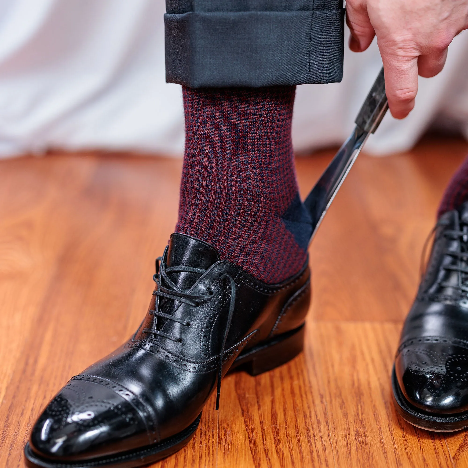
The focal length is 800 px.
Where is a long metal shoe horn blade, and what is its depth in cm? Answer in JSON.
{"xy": [347, 153], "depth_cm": 73.4}
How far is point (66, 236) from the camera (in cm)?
97.8
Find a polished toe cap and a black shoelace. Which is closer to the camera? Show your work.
Polished toe cap: at (88, 422), depth ≈ 57.4 cm
Black shoelace: at (189, 300), depth ≈ 63.3 cm
Comparison: 57.4 < 63.3
Closer to the camera: polished toe cap
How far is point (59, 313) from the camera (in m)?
0.805
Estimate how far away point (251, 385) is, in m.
0.707
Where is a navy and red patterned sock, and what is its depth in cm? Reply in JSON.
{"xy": [244, 178], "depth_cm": 66.2}
